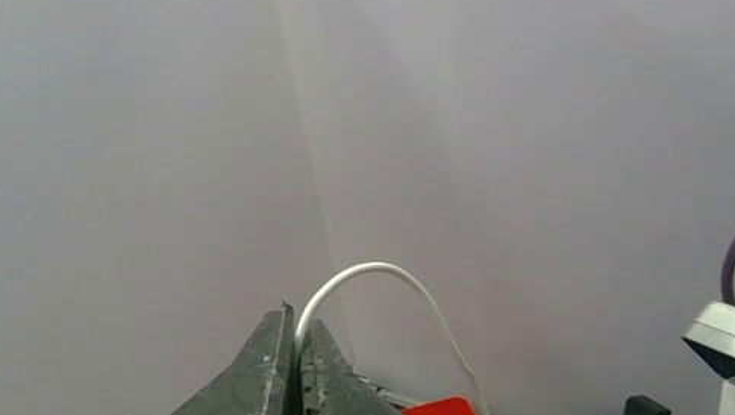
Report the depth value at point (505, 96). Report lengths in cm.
Approximately 75.6 cm.

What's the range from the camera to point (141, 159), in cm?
Approximately 74.3 cm.

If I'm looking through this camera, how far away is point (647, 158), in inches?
Approximately 27.5 in.

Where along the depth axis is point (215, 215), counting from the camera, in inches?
Approximately 33.0 in.

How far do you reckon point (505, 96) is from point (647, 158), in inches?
Approximately 6.4 in.

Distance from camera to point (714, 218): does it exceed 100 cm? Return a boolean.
False

